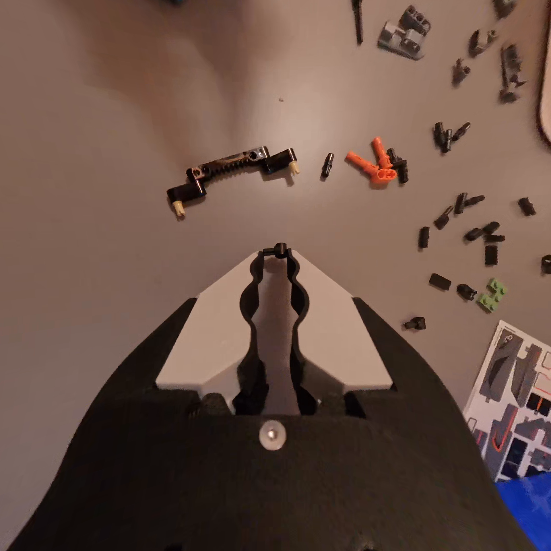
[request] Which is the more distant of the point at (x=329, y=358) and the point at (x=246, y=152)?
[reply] The point at (x=246, y=152)
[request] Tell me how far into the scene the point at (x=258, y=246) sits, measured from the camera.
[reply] 15.9 cm
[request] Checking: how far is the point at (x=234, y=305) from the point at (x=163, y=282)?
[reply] 8.3 cm
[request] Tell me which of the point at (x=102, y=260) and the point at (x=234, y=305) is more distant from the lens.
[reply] The point at (x=102, y=260)
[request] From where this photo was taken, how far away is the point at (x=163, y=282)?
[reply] 14.9 cm
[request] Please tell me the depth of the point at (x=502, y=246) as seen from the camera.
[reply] 19.0 cm
